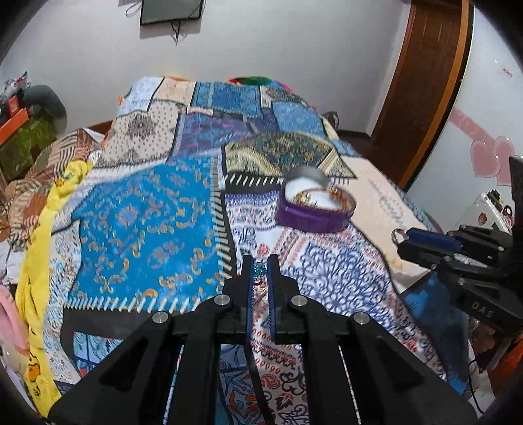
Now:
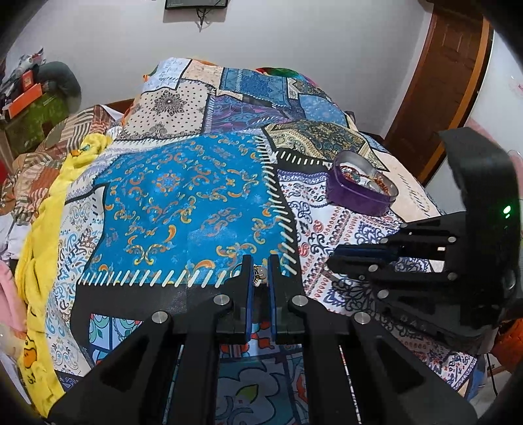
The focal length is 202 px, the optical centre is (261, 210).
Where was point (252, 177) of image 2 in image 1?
[201, 205]
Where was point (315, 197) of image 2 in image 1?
[264, 219]
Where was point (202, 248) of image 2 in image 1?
[148, 279]
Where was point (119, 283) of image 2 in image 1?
[91, 308]
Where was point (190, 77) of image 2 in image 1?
[161, 97]
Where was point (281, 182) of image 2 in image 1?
[228, 208]
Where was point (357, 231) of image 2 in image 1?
[303, 254]
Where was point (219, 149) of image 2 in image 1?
[175, 176]
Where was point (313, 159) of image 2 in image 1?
[267, 178]
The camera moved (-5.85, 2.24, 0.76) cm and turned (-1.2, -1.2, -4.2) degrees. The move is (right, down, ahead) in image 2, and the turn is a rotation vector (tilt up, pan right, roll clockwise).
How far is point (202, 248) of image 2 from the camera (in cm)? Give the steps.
Match in image 1: (148, 279)
Lens distortion: too large to triangulate
Depth by eye ~ 15.2 cm
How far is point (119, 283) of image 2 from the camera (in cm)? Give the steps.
Match in image 1: (91, 308)
Lens distortion: too large to triangulate
Depth by eye ~ 12.6 cm
